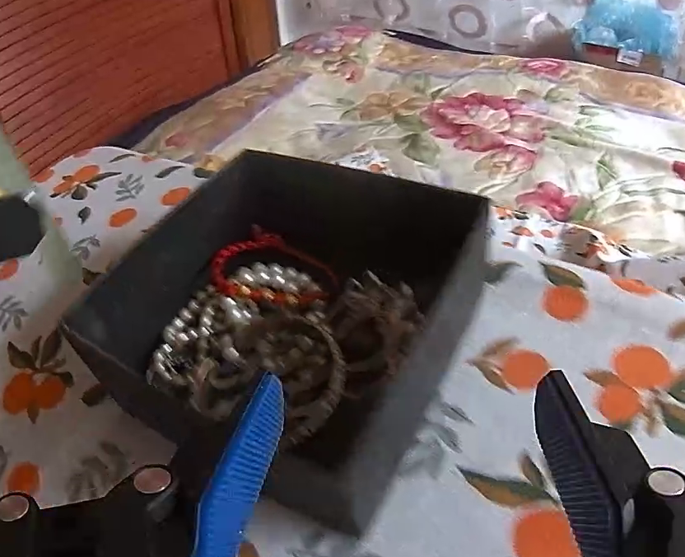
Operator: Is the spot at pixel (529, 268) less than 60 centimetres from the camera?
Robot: yes
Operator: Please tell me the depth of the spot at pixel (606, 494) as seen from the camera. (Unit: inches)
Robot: 2.7 inches
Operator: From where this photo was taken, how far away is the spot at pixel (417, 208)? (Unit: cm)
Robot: 20.7 centimetres
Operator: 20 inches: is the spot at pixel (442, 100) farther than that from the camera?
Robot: yes
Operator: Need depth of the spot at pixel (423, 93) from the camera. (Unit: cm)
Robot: 109.7 centimetres
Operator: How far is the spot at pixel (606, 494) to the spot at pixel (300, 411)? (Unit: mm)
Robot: 135 millimetres
